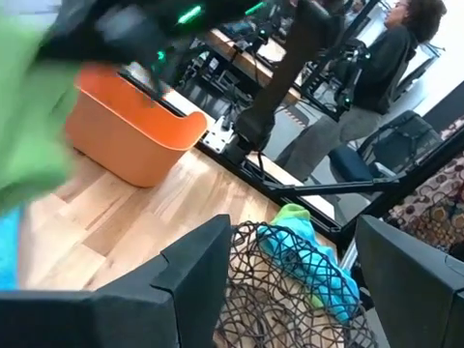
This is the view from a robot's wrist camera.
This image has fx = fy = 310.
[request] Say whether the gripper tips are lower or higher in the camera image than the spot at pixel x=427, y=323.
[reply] higher
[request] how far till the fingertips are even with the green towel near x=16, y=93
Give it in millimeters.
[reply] roughly 139 mm
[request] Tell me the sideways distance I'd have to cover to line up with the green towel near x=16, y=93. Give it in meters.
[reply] 0.197 m to the left
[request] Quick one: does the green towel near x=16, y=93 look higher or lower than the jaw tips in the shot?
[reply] higher
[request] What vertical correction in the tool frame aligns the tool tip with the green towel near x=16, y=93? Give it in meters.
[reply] 0.035 m up
